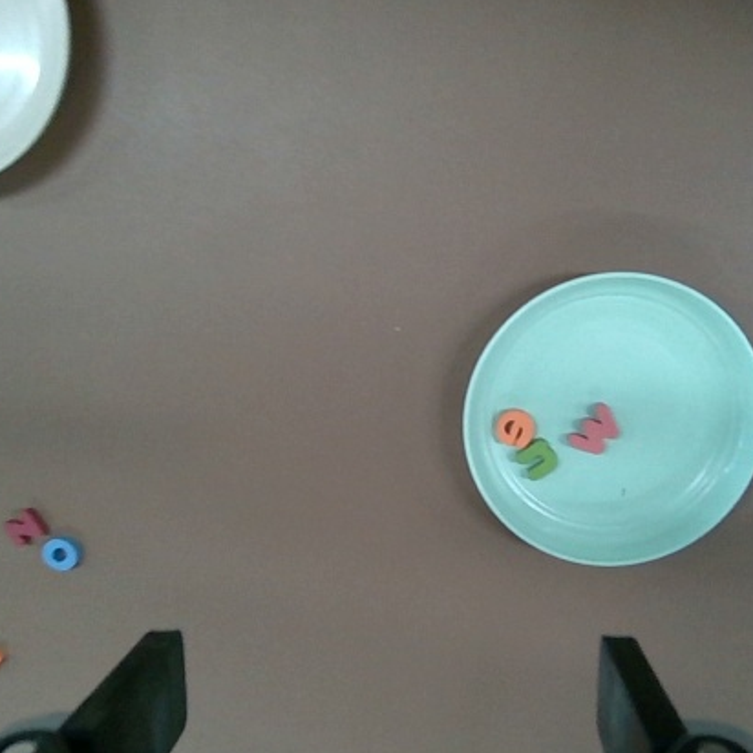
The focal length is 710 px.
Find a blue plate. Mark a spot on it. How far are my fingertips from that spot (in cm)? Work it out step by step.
Where the fingertips would meet: pixel (398, 651), depth ≈ 16.4 cm
Blue plate: pixel (636, 344), depth ≈ 47.3 cm
Forward = object depth − fingertip depth = 47.3 − 16.4 = 30.9 cm
Right of the fingertips ≈ 13.9 cm
Down from the fingertips ≈ -9.3 cm
Total distance = √(forward² + right² + down²) = √(30.9² + 13.9² + (-9.3)²) = 35.1 cm
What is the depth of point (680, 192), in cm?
45.8
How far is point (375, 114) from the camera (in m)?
0.454
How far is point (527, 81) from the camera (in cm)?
44.7
